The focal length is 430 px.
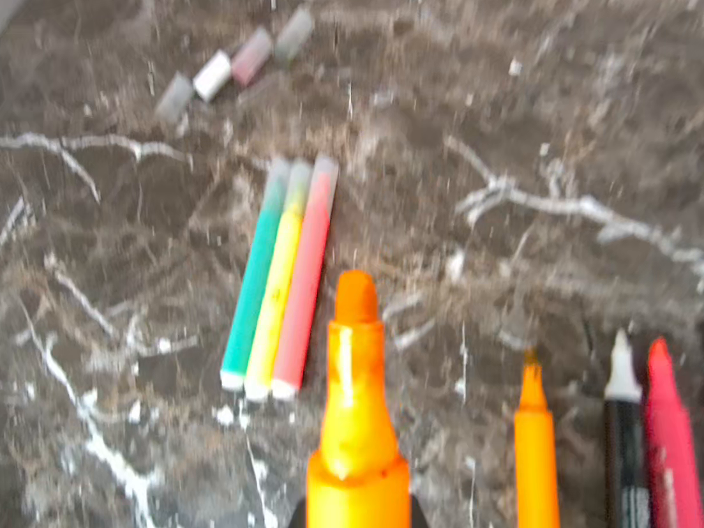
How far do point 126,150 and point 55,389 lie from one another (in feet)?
0.575

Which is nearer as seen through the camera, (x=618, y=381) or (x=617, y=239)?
(x=618, y=381)

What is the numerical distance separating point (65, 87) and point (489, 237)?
0.414 metres

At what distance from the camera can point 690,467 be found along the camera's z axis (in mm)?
155

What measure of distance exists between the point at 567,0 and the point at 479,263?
0.167 meters

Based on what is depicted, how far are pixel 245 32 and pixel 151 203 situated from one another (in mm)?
150

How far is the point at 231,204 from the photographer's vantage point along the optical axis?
0.961 feet

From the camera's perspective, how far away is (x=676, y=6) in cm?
23.9

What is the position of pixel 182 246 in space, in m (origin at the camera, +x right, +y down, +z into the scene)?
(-0.115, -0.011, 0.294)

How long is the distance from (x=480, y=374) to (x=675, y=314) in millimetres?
87

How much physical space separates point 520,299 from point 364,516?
0.171m

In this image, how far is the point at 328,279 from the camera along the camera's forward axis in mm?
249

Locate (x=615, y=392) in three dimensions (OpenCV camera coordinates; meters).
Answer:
(0.108, 0.049, 0.173)

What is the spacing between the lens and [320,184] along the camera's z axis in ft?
0.854

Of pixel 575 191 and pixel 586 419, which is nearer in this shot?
pixel 586 419

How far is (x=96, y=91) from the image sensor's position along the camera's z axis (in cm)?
39.2

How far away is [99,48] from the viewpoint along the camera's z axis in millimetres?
416

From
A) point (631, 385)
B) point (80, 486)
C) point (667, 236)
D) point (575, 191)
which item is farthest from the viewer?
point (80, 486)

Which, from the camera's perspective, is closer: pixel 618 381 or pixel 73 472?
pixel 618 381

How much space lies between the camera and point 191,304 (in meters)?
0.274

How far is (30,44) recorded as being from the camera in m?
0.463

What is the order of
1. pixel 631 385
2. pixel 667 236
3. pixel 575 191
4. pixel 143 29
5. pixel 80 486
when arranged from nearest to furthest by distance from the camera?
pixel 631 385
pixel 667 236
pixel 575 191
pixel 80 486
pixel 143 29

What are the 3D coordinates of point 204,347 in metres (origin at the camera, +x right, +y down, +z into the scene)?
(-0.089, 0.047, 0.259)
